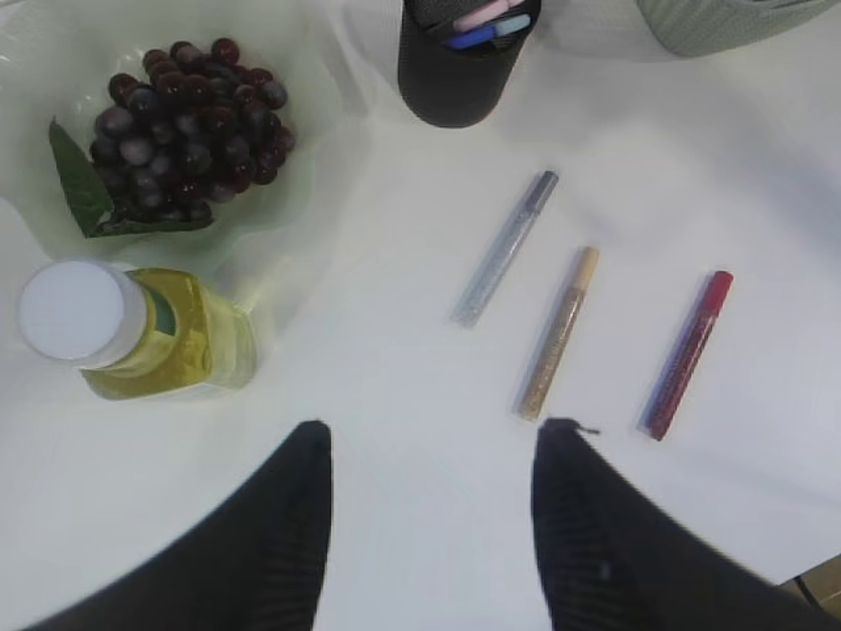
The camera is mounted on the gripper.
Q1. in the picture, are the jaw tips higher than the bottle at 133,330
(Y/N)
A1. N

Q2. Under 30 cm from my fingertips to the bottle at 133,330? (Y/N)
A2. Y

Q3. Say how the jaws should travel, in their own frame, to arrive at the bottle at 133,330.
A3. left by 11.2 cm / down by 2.8 cm / forward by 12.3 cm

